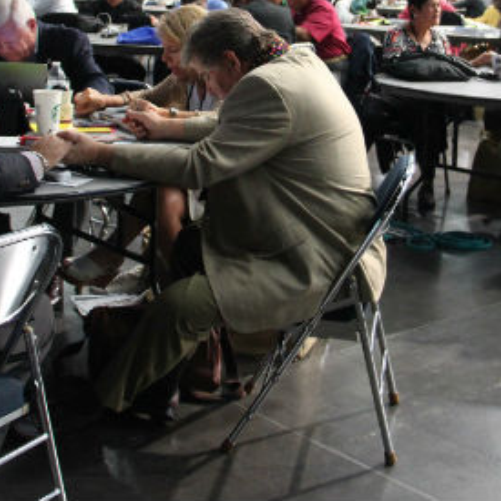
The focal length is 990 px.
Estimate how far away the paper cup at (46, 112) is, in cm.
289.1
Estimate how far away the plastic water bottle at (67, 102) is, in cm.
322.9
